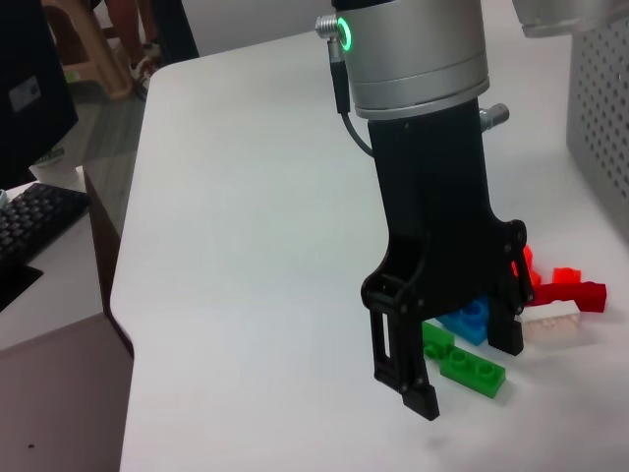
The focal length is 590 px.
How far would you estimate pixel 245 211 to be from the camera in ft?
1.573

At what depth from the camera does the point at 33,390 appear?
0.758m

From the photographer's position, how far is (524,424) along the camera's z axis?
12.08 inches

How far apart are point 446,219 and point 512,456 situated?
0.439ft

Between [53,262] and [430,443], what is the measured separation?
2.186 ft

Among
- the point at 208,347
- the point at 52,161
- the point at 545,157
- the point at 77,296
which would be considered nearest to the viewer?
the point at 208,347

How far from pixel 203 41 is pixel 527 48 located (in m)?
0.421

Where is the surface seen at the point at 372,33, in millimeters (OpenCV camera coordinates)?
(19, -74, 216)

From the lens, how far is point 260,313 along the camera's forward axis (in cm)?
39.6

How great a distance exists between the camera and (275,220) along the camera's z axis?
0.464 metres

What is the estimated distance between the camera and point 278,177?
506 mm

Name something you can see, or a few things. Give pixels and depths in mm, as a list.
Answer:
- green block [473, 366]: 326 mm
- blue block [470, 318]: 349 mm

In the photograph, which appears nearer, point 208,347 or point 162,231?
point 208,347

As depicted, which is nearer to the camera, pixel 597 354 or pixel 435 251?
pixel 435 251

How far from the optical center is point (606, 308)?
0.349 m

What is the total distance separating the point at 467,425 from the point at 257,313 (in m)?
0.153

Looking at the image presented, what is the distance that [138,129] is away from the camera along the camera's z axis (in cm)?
220.4

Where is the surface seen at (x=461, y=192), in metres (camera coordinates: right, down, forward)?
(0.057, -0.019, 0.241)
